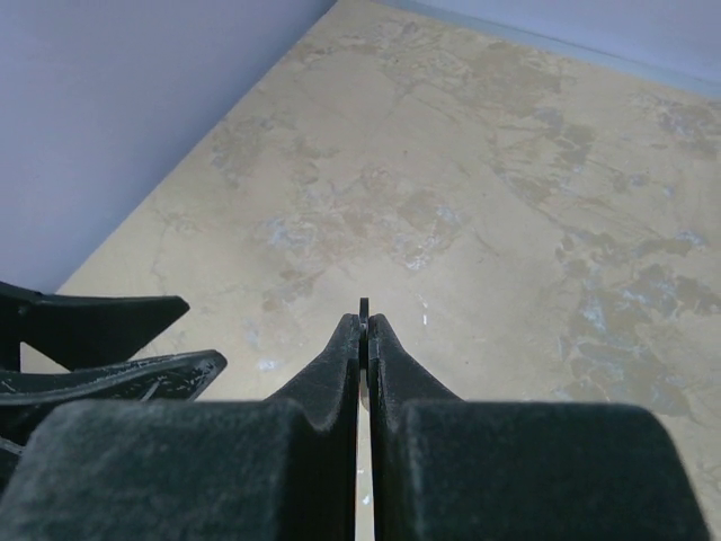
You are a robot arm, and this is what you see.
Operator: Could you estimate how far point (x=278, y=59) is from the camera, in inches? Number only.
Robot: 26.1
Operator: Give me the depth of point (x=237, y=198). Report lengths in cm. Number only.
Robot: 54.2
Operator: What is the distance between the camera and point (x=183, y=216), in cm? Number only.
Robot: 55.9
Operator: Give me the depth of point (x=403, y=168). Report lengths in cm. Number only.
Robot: 48.1
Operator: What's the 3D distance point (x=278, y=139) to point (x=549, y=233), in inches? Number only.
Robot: 13.8
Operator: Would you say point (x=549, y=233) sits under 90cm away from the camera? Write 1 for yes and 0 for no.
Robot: 1
